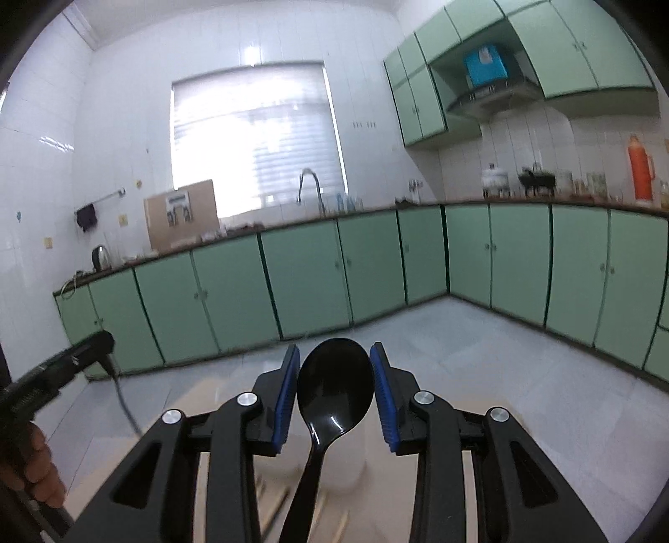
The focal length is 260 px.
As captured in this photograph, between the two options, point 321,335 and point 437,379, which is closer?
point 437,379

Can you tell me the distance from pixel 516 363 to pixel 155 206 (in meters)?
2.379

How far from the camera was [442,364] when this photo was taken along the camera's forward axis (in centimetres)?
118.3

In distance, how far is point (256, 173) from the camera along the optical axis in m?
1.889

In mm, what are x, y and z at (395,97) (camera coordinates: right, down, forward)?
(609, -1867, 2010)

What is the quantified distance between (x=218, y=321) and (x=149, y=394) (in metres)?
0.682

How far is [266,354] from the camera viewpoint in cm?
156.3

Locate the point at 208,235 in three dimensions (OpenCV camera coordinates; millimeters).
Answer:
(-804, -312, 1483)

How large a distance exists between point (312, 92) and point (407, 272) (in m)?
1.809

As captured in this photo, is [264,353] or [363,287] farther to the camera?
[363,287]

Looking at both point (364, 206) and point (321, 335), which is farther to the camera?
point (364, 206)

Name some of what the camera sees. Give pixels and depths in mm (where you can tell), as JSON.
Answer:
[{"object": "sink tap", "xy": [319, 195], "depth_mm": 1958}, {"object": "black plastic spoon", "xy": [333, 386], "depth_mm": 103}, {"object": "orange flask", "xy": [642, 173]}]

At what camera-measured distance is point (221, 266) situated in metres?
1.445

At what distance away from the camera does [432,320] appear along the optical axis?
1662 millimetres

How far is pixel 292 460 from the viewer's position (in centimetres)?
24.4

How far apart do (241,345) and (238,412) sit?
1.659 metres

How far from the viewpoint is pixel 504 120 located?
1408mm

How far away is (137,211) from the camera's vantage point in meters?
1.607
